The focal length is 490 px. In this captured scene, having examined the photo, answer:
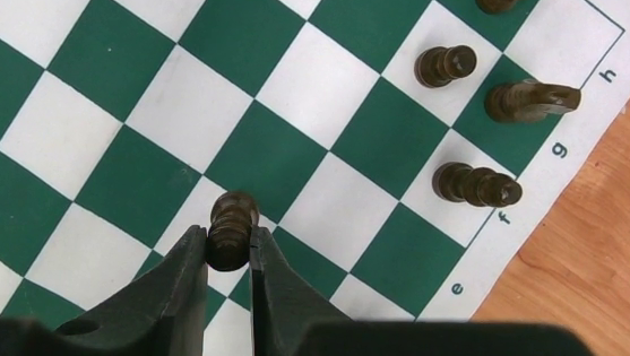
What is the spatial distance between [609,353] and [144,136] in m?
0.228

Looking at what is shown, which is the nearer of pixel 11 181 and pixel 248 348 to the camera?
pixel 11 181

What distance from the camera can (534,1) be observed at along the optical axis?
211 mm

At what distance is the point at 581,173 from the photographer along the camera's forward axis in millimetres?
226

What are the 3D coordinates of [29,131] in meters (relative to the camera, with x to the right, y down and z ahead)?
(-0.111, -0.018, 0.176)

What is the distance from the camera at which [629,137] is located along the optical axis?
0.750 feet

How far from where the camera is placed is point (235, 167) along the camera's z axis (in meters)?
0.194

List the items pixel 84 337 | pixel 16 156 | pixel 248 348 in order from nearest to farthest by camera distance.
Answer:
pixel 84 337
pixel 16 156
pixel 248 348

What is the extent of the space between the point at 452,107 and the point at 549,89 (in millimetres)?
39

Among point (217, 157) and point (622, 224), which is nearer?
point (217, 157)

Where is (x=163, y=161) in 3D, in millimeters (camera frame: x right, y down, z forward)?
(-61, -7, 188)

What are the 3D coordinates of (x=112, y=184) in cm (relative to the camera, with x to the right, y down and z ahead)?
(-8.1, 0.3, 18.5)

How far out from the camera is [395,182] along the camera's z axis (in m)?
0.209

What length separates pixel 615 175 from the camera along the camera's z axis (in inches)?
9.04

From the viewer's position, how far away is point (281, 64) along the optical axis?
0.193m

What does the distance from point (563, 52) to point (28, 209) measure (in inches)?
8.98

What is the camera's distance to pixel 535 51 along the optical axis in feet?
0.702

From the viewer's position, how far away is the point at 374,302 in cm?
21.3

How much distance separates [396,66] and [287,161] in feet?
0.191

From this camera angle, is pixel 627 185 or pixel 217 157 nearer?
pixel 217 157

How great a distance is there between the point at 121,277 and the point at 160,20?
0.104 meters

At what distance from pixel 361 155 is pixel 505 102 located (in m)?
0.058

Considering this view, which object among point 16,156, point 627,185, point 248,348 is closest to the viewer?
point 16,156
